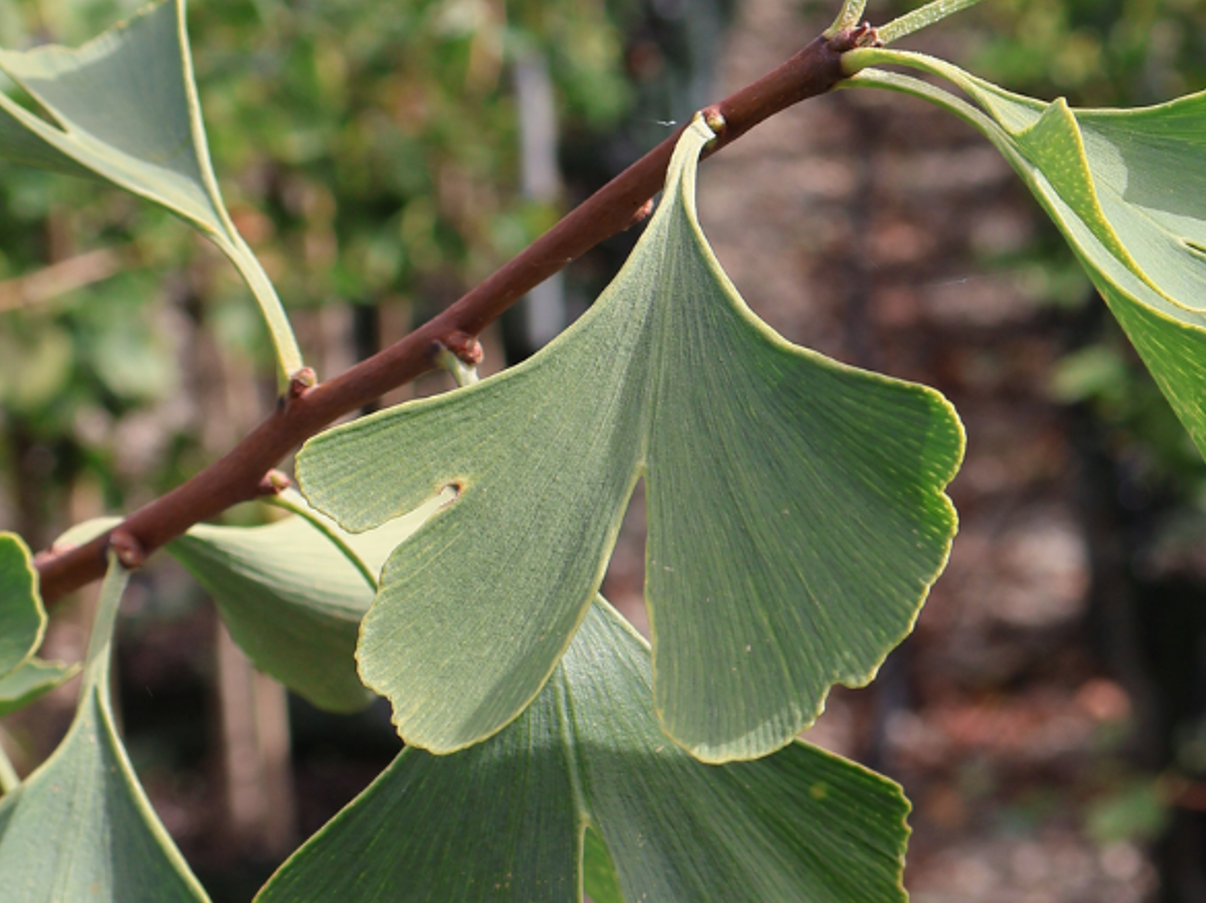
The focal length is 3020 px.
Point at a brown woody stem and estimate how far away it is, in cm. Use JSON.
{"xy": [436, 330], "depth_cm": 33.1}
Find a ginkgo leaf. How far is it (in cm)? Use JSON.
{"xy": [728, 506], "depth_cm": 32.0}
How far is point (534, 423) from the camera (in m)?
0.32
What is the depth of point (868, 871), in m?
0.33
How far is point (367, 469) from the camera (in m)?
0.32
